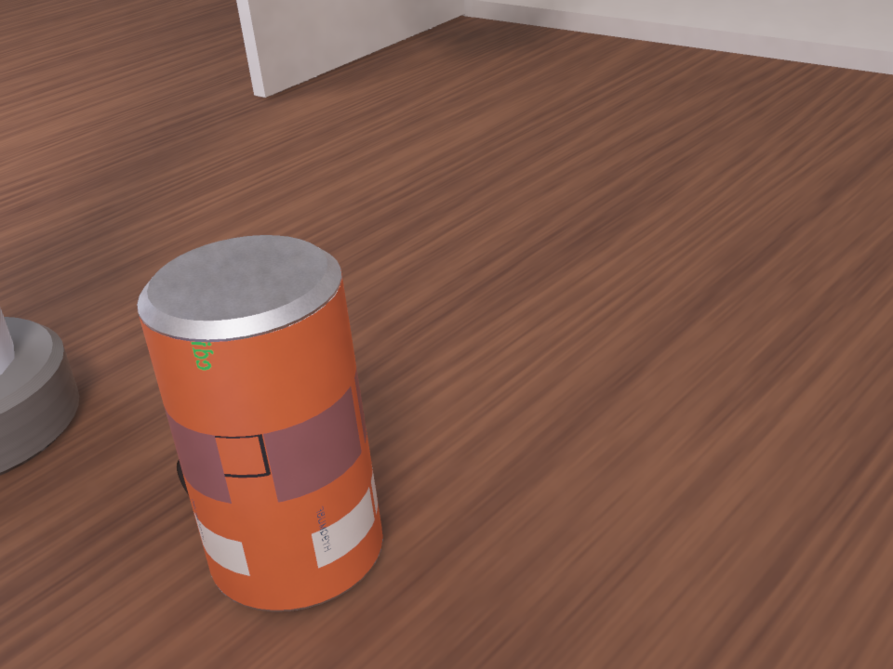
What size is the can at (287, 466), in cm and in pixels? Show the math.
Physical size ≈ 13.2 cm
Edges: (225, 240), (325, 601)
Size in pixels = sqrt((325 - 225)^2 + (601 - 240)^2) = 375 px
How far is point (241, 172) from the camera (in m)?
0.744
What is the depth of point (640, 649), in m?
0.345
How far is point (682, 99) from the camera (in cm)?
79.3
